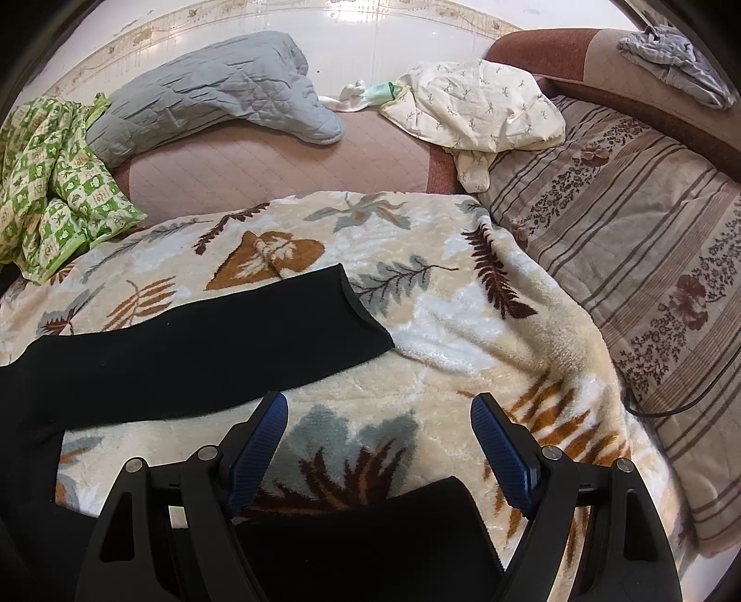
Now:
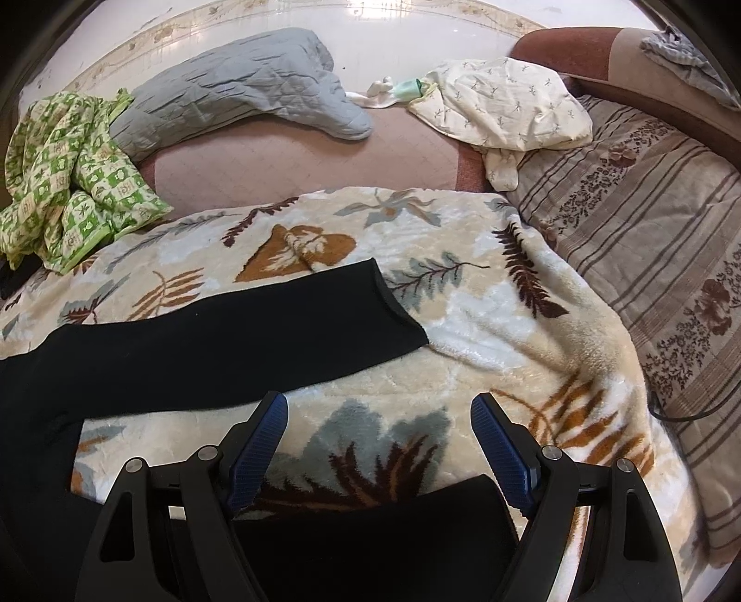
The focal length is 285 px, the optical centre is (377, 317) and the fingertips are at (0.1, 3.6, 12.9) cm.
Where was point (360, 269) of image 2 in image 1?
[327, 274]
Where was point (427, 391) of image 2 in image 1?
[394, 394]
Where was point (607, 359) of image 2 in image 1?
[577, 358]
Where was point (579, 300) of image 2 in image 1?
[548, 300]
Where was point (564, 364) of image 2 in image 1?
[533, 364]
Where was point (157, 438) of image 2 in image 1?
[135, 447]
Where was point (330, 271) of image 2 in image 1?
[298, 277]
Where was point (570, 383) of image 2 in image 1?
[541, 383]
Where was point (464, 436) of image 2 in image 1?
[433, 439]
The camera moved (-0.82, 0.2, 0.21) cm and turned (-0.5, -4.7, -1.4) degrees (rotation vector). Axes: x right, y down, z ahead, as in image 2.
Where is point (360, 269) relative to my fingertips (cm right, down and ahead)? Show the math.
Same point in image 1: (327, 274)
Lens distortion: small
Corrected for the turn = (327, 274) rotated by (0.5, 4.7, 1.4) degrees = (352, 271)
Disparity in x = 352 - 360 = -8 px, too small to triangulate
Depth by eye: about 27.8 cm
Right of the camera = (x - centre x) * depth / focal length = (360 - 377) * 27.8 / 285 = -1.7 cm
Down from the camera = (y - centre y) * depth / focal length = (269 - 317) * 27.8 / 285 = -4.7 cm
Offset = (right, down, depth) - fingertips = (-1.7, -4.7, 27.8) - (0.1, 3.6, 12.9) = (-1.8, -8.3, 14.9) cm
Would closing now pinch that exact spot? no
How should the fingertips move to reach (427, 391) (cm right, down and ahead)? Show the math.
Same point in image 1: (394, 394)
Lens distortion: too large to triangulate
Depth by eye: about 19.0 cm
Right of the camera: about 3.4 cm
Down from the camera: about 5.1 cm
Offset = (right, down, depth) - fingertips = (3.4, 5.1, 19.0) - (0.1, 3.6, 12.9) = (3.3, 1.5, 6.1) cm
Would closing now pinch that exact spot? no
